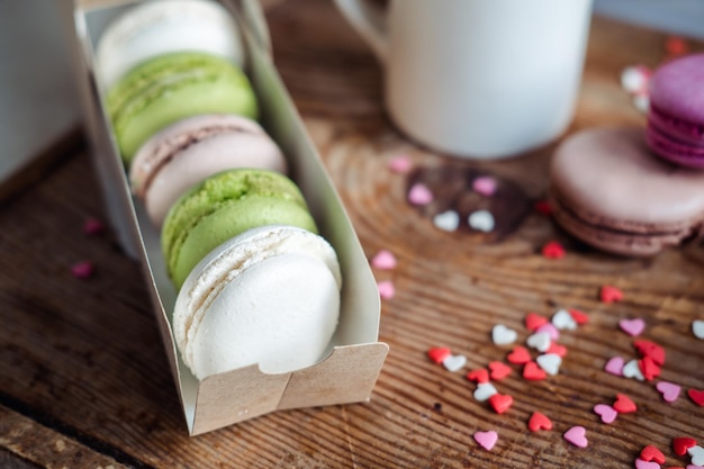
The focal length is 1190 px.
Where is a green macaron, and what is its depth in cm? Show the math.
Position in the image: (174, 96)
Edge pixels: (108, 114), (245, 75)
Apparent size = √((245 - 108)² + (114 - 75)²) = 142 px
Physical size ≈ 4.5 cm
Depth = focal length × physical size / apparent size = 1190 × 4.5 / 142 = 37.7 cm
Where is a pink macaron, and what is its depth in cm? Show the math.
Position in the image: (198, 158)
Edge pixels: (131, 182), (265, 133)
Apparent size = √((265 - 131)² + (182 - 133)²) = 143 px
Physical size ≈ 4.3 cm
Depth = focal length × physical size / apparent size = 1190 × 4.3 / 143 = 35.8 cm
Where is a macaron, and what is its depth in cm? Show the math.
Position in the image: (259, 304)
Edge pixels: (178, 346), (335, 261)
Apparent size = √((335 - 178)² + (346 - 261)²) = 179 px
Physical size ≈ 4.8 cm
Depth = focal length × physical size / apparent size = 1190 × 4.8 / 179 = 31.9 cm
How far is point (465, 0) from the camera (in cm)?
38.1
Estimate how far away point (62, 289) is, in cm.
37.1
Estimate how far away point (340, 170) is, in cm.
41.5
